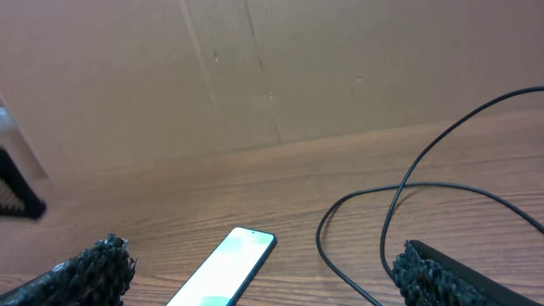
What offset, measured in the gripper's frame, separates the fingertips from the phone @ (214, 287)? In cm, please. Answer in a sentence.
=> It's 6.4 centimetres left, 20.3 centimetres down and 15.0 centimetres forward.
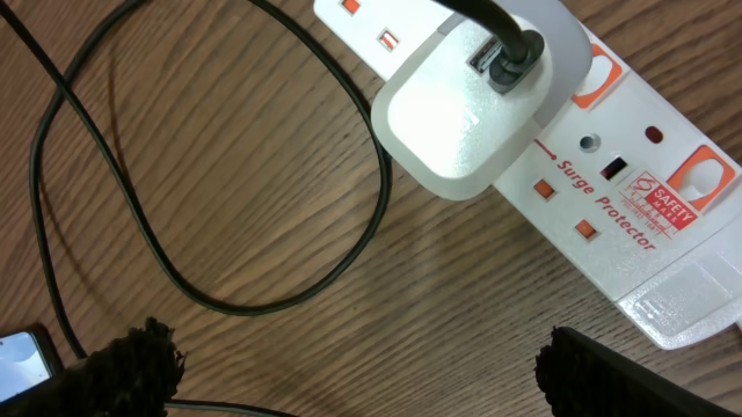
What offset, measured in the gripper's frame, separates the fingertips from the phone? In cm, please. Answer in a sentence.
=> It's 24.7 centimetres left, 14.2 centimetres down and 12.8 centimetres forward.
